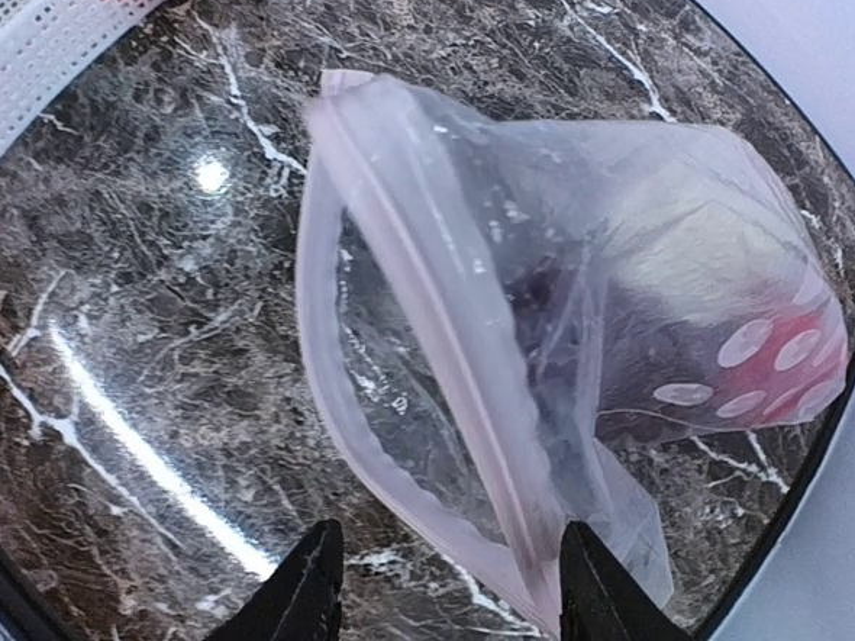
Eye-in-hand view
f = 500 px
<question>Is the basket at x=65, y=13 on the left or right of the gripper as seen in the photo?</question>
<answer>Left for the basket at x=65, y=13.</answer>
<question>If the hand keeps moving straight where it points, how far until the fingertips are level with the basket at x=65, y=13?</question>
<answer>19.1 centimeters from the fingertips.</answer>
